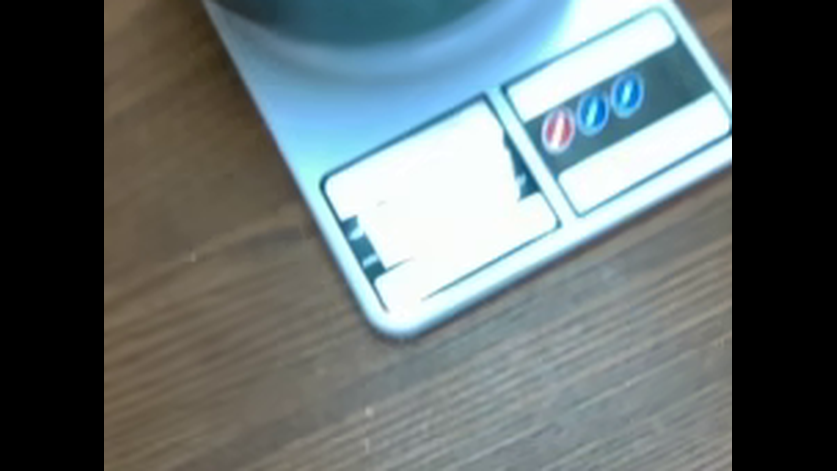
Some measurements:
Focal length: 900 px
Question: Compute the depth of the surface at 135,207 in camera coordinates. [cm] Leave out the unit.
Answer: 34.3

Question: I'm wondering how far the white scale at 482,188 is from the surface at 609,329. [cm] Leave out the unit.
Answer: 6.6

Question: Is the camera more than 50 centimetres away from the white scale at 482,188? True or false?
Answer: False

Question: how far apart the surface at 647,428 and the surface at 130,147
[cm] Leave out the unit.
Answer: 22.0

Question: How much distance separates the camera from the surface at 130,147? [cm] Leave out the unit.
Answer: 35.3

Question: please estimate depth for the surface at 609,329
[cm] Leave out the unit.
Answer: 30.9

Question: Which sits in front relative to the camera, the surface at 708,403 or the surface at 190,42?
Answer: surface at 708,403

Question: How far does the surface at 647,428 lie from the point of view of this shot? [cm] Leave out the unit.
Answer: 29.7

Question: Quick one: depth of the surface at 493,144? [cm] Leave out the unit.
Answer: 31.6

